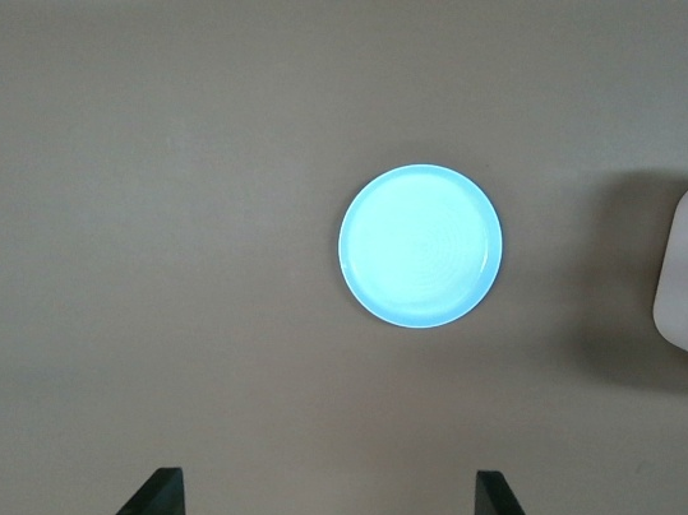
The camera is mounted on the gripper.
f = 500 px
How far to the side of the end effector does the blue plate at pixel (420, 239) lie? right by 3.2 inches
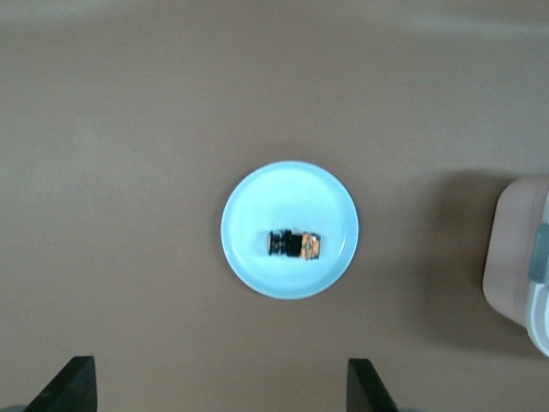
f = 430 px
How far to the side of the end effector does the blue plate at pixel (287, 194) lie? right by 2.5 inches
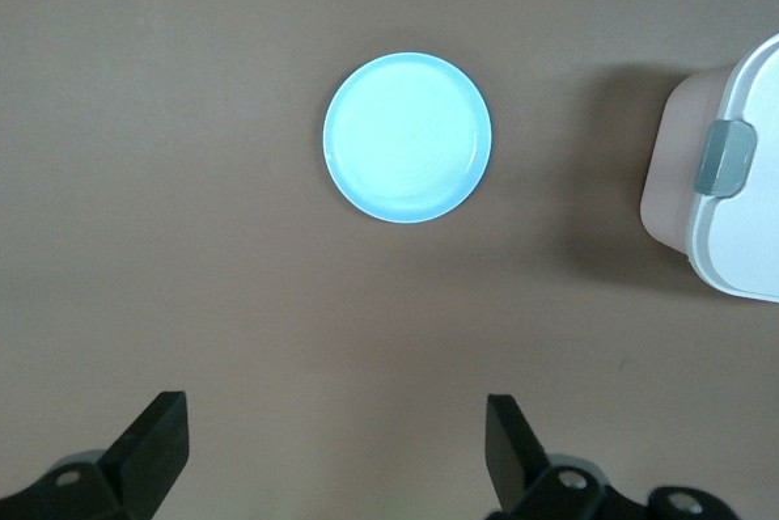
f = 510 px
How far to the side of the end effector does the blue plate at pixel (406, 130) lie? right by 2.1 inches
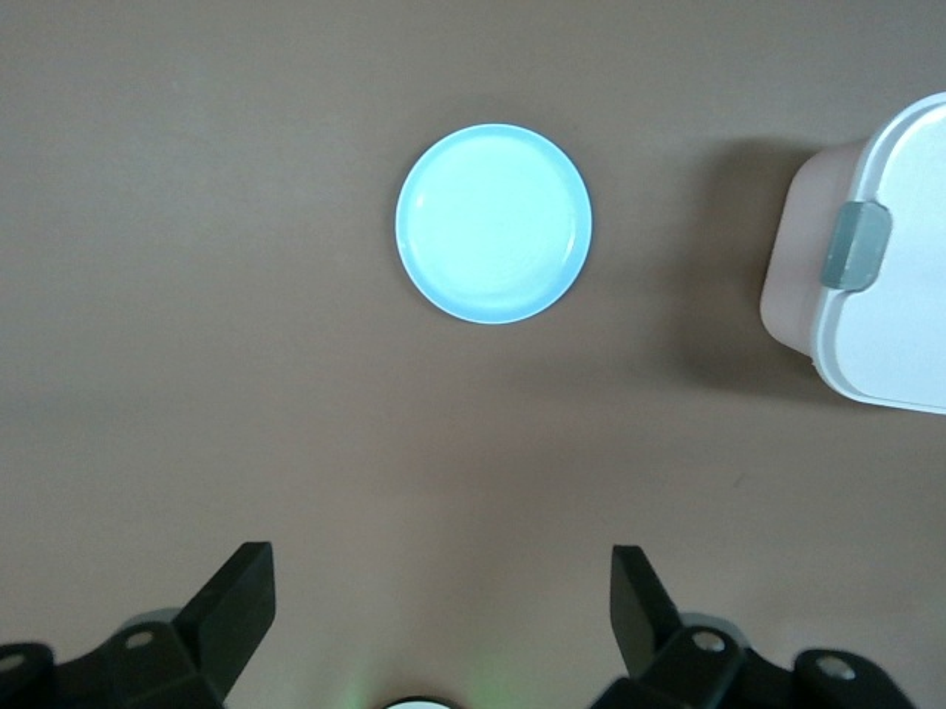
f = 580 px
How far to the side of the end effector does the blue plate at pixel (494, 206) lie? right by 1.0 inches
